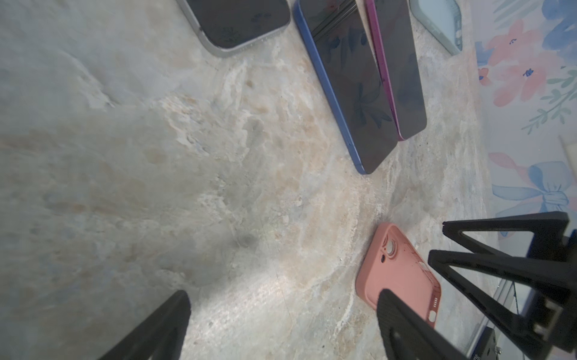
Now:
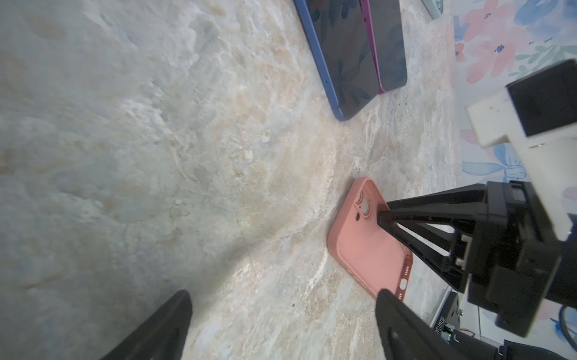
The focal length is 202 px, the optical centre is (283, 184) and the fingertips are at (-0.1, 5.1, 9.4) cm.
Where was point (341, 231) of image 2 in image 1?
[369, 275]
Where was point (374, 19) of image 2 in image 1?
[392, 78]
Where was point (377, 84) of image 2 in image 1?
[397, 135]
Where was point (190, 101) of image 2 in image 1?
[243, 185]
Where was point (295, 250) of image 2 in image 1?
[324, 296]
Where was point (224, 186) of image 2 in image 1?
[267, 248]
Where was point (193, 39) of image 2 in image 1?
[245, 137]
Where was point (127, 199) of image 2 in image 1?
[200, 268]
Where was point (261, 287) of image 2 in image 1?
[296, 332]
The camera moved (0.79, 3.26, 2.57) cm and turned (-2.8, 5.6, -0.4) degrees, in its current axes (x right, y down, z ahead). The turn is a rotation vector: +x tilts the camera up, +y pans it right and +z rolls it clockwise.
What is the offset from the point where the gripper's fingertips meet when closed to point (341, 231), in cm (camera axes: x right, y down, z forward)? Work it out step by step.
Match in image 1: (369, 275)
Lens distortion: small, but non-square pixels can throw off triangulation
Estimated depth ≈ 16.2 cm
Right of the camera ≈ 4.7 cm
Down from the camera ≈ 3.5 cm
Offset = (right, down, depth) - fingertips = (4.7, 3.5, 16.2) - (-0.1, 5.1, 9.4) = (4.8, -1.6, 6.8) cm
Between the fingers? no
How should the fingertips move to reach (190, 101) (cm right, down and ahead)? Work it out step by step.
Match in image 1: (243, 185)
Lens distortion: small
Without the rotation = (243, 185) rotated by (2.8, -5.6, 0.4) degrees = (222, 175)
Shift in y = 175 - 101 = 74 px
Pixels from centre = 175 - 184 = -9 px
Depth = (focal length · move down - pixels from centre · move ahead) / shift = (202 · 3.26 - (-9) · 2.57) / 74 = (658.52 - (-23.13)) / 74 = 681.65 / 74 = 9.2 cm
Right of the camera ≈ -4.2 cm
Down from the camera ≈ -3.6 cm
Offset = (right, down, depth) - fingertips = (-4.2, -3.6, 9.2) - (-0.1, 5.1, 9.4) = (-4.1, -8.7, -0.2) cm
Between the fingers? no
